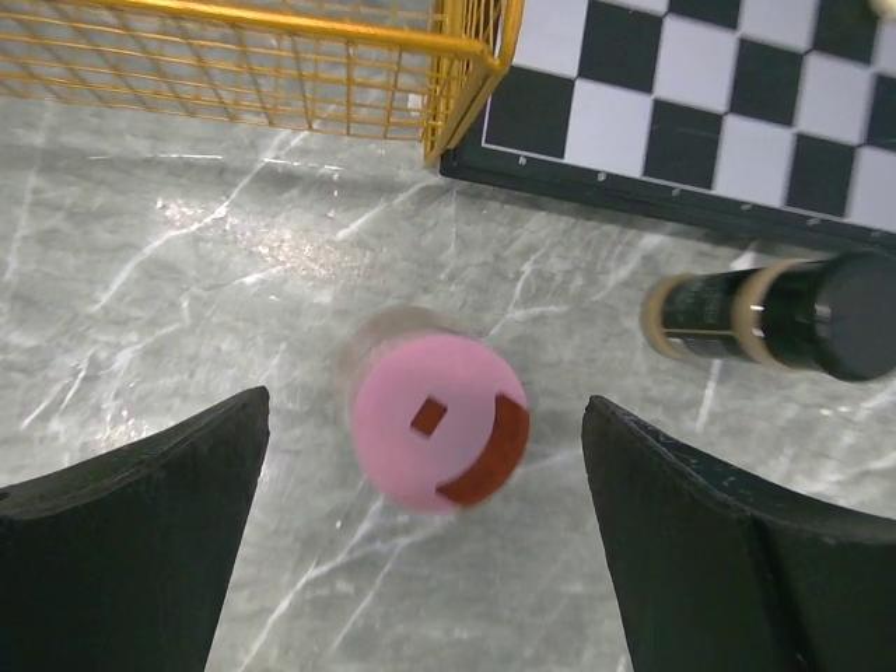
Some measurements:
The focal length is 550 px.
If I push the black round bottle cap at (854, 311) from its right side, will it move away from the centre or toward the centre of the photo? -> Toward the centre
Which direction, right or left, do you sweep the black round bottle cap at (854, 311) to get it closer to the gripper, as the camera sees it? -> Left
